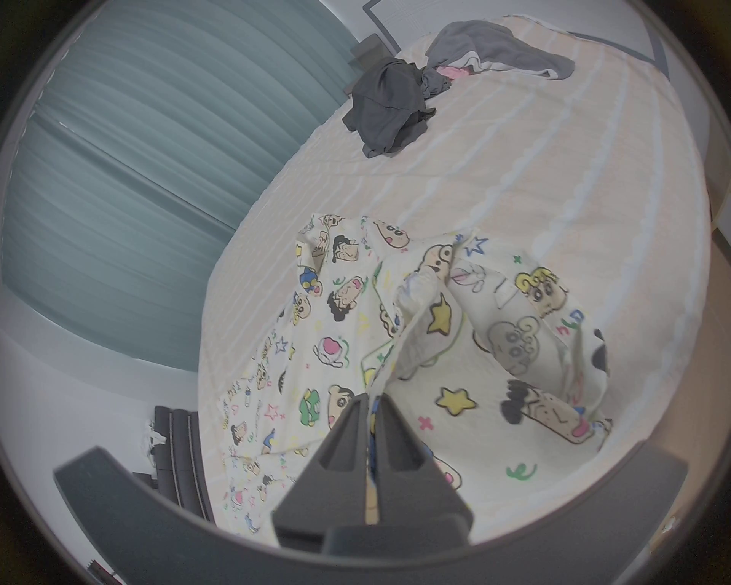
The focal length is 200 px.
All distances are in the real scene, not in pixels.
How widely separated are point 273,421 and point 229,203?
56.18 inches

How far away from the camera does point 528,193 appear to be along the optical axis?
6.20 inches

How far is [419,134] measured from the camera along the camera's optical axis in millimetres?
300

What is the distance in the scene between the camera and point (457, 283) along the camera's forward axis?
180 millimetres

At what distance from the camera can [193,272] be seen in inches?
48.78

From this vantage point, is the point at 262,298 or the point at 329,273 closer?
the point at 329,273

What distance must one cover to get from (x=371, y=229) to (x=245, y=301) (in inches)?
17.69

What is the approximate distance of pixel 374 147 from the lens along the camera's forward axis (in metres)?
0.331

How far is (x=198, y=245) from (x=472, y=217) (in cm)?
166.6

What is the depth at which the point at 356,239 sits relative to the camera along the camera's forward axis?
0.896 ft

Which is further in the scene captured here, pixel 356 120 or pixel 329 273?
pixel 356 120

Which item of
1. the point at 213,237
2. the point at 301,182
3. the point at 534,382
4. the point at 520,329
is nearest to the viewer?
the point at 534,382

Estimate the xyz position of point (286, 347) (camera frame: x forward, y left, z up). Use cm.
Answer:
(29.4, 12.4, -8.7)

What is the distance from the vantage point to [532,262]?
0.125 metres

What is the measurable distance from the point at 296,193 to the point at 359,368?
592 millimetres

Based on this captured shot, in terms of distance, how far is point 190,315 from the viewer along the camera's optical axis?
4.628 feet

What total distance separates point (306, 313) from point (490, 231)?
0.849 ft

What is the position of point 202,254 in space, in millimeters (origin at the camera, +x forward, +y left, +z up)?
(1205, 1217, 284)

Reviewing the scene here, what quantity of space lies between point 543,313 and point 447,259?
91mm

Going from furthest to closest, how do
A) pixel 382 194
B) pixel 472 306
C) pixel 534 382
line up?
1. pixel 382 194
2. pixel 472 306
3. pixel 534 382

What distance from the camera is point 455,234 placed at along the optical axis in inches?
6.75

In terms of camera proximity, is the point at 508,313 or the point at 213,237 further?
the point at 213,237

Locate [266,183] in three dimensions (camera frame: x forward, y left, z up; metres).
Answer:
(1.179, 0.688, 0.756)
